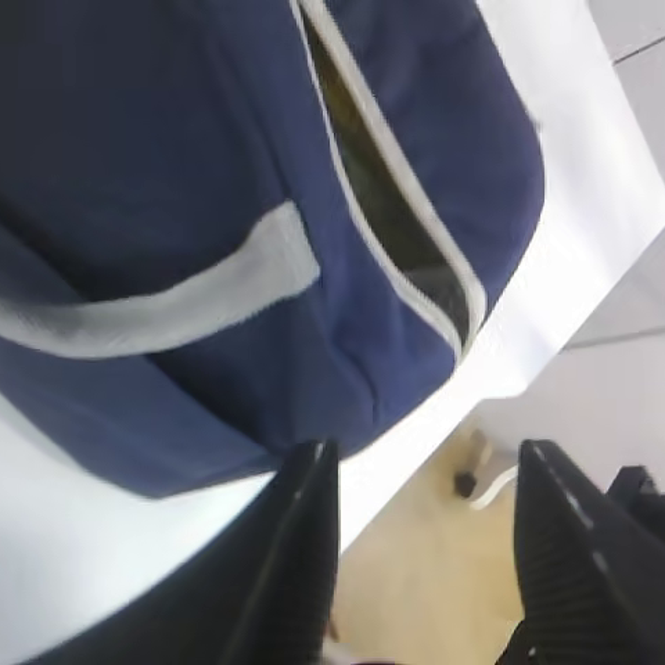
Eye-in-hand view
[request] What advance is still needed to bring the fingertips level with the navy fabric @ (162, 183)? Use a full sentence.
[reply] For the fingertips to be even with the navy fabric @ (162, 183), the arm must advance 79mm.
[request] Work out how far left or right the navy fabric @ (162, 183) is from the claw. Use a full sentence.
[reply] The lateral move that lines the hand up with the navy fabric @ (162, 183) is 69mm left.
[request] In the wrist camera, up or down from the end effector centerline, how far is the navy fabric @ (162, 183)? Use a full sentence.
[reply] In the gripper's frame, the navy fabric @ (162, 183) sits relative to its pointing line, up or down, at 43mm up.
